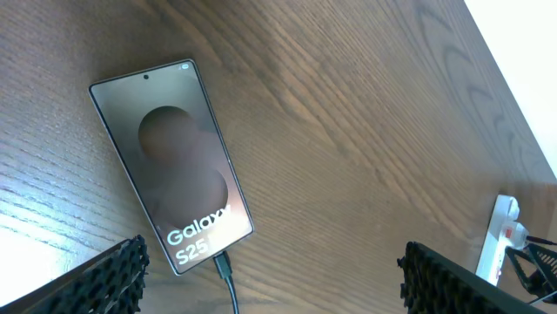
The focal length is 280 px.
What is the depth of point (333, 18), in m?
0.318
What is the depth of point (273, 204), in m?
0.293
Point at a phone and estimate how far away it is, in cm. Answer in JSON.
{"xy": [151, 101], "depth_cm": 21.1}
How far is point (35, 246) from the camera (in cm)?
18.8
